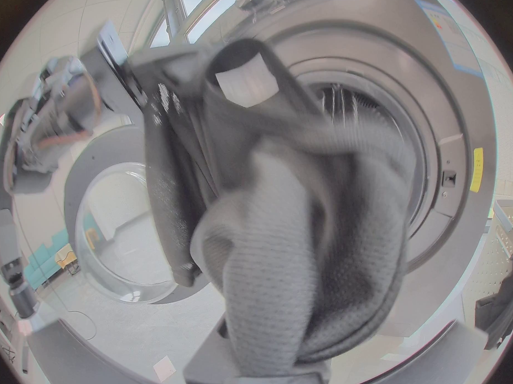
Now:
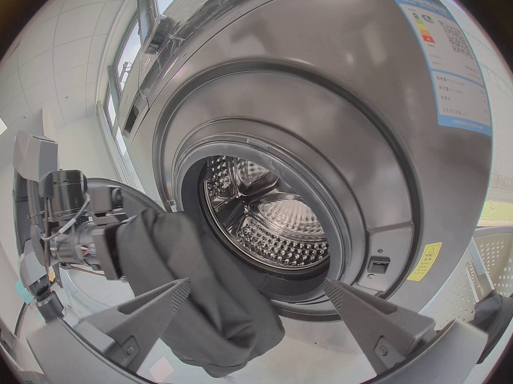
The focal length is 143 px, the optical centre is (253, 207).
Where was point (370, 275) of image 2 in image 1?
[444, 193]
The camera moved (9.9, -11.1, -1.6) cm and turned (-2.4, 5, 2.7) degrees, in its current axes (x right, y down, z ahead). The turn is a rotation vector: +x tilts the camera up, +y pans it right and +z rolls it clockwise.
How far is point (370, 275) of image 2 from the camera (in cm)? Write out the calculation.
Match in image 1: (444, 193)
Lens distortion: too large to triangulate
Depth ≈ 12.6 cm
